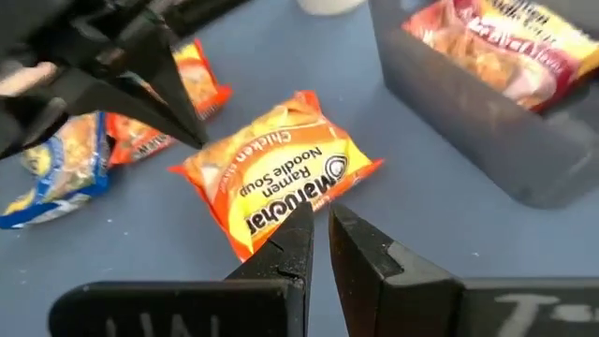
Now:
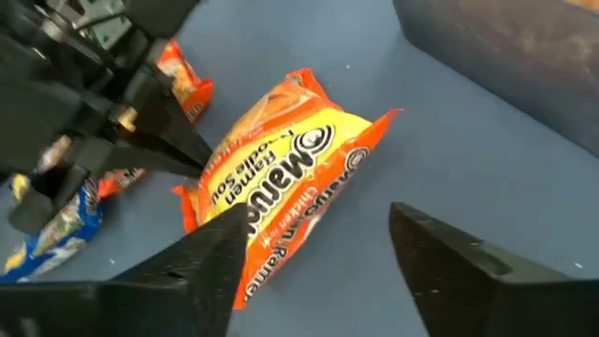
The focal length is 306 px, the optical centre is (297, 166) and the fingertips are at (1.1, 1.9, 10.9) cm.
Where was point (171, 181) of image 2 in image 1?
[176, 160]
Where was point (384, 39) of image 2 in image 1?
[369, 85]
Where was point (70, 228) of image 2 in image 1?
[82, 184]
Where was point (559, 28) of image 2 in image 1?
[482, 95]
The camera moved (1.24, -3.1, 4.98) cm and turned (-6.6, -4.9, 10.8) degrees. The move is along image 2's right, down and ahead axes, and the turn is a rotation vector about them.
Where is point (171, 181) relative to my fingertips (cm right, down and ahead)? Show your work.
Same point in image 1: (176, 160)
Lens distortion: small
With the camera's turn undone = (176, 160) rotated by (6.6, 4.9, -10.8) degrees = (202, 145)
Shift in y = 145 − 181 = -36 px
Pixels from centre = 145 − 166 = -21 px
Depth = (focal length × move down − pixels from centre × move ahead) ÷ shift = (306 × (-3.1) − (-21) × 4.98) ÷ (-36) = (-948.6 − (-104.58)) ÷ (-36) = -844.02 ÷ (-36) = 23.4 cm
Right of the camera = (x − centre x) × depth ÷ focal length = (171 − 297) × 23.4 ÷ 306 = -9.6 cm
Down from the camera = (y − centre y) × depth ÷ focal length = (181 − 166) × 23.4 ÷ 306 = 1.1 cm
From the fingertips = (right, down, depth) − fingertips = (-9.6, 1.1, 23.4) − (1.1, 1.9, 10.9) = (-10.7, -0.8, 12.5) cm
Would the fingertips close on that exact spot? no
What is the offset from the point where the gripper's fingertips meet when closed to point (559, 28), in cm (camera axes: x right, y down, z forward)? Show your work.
Same point in image 1: (482, 95)
Lens distortion: small
With the camera's turn undone = (482, 95) rotated by (6.6, 4.9, -10.8) degrees = (506, 11)
Shift in x = 506 − 559 = -53 px
Pixels from centre = 506 − 297 = 209 px
Depth = (focal length × move right − pixels from centre × move ahead) ÷ shift = (306 × 1.24 − 209 × 4.98) ÷ (-53) = (379.44 − 1040.82) ÷ (-53) = -661.38 ÷ (-53) = 12.5 cm
Right of the camera = (x − centre x) × depth ÷ focal length = (559 − 297) × 12.5 ÷ 306 = 10.7 cm
Down from the camera = (y − centre y) × depth ÷ focal length = (28 − 166) × 12.5 ÷ 306 = -5.6 cm
From the fingertips = (right, down, depth) − fingertips = (10.7, -5.6, 12.5) − (1.1, 1.9, 10.9) = (9.6, -7.5, 1.6) cm
Would the fingertips close on that exact spot? no
